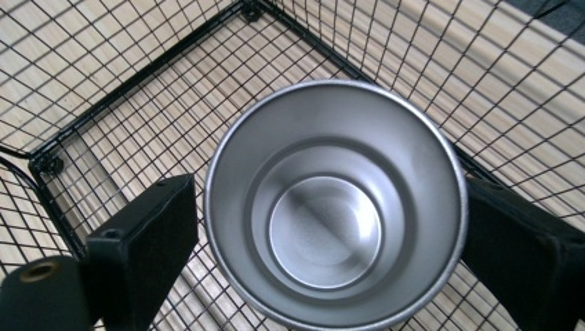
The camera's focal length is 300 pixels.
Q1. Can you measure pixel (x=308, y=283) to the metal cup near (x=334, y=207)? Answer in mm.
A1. 27 millimeters

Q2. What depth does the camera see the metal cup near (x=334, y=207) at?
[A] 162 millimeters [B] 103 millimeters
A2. [B]

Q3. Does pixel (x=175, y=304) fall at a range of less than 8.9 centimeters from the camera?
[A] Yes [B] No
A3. [B]

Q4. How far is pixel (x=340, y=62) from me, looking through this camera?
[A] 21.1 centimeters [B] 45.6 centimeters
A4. [A]

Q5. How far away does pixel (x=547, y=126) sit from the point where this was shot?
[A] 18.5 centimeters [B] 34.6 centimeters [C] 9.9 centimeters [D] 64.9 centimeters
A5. [A]

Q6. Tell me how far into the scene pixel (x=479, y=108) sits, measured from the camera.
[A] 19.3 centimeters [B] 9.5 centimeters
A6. [A]

